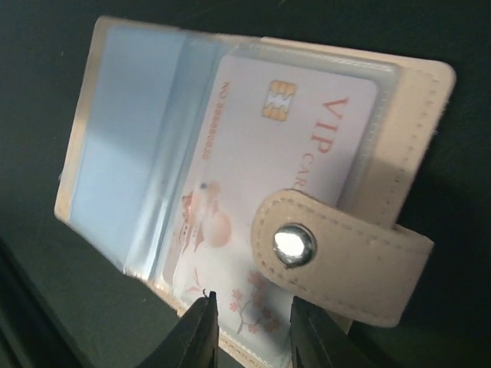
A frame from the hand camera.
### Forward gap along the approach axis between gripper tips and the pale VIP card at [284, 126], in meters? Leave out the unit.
0.030

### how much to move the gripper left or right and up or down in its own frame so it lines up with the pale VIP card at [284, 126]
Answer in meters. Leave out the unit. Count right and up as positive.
(0.009, 0.048)

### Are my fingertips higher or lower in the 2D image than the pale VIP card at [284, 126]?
lower

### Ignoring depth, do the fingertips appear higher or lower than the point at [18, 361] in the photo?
higher

